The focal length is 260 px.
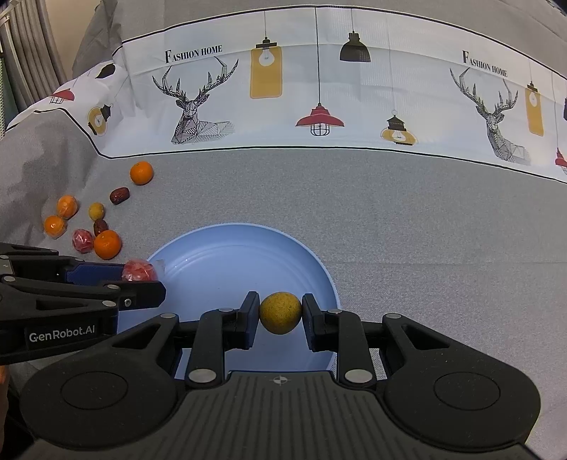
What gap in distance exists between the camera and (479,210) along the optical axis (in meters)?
0.287

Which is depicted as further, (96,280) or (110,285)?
(96,280)

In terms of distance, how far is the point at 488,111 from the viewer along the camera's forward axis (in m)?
0.368

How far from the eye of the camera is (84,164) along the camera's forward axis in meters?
0.387

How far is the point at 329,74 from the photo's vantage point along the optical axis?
1.348ft

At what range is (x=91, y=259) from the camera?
283 mm

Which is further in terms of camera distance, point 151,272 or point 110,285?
point 151,272

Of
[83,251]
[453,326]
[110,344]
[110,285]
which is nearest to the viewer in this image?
[110,344]

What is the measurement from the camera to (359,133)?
402 mm

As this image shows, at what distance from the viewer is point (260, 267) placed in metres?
0.256

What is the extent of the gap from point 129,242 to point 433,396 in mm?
340

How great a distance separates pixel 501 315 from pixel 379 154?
28.4cm

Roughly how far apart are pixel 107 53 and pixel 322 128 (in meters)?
0.619

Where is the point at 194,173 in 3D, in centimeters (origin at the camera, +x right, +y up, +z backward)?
(-13.1, 9.5, -37.7)

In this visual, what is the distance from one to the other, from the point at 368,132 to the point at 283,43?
0.772 ft

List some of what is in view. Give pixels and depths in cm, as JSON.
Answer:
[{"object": "speckled yellow fruit", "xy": [281, 312], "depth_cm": 12.8}]

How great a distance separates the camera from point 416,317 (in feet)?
0.695

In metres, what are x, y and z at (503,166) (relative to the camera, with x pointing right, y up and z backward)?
(0.414, 0.131, -0.350)
